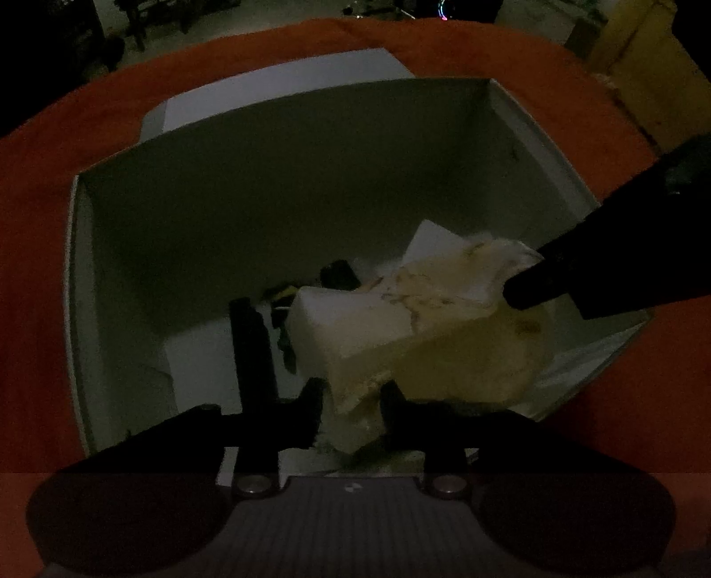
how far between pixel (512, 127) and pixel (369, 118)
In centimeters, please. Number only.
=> 13
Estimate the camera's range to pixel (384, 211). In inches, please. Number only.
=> 12
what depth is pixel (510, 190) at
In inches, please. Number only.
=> 11
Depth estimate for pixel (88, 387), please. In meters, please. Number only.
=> 0.13
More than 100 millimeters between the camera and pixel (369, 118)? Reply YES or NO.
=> YES.
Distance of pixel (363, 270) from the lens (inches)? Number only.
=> 11
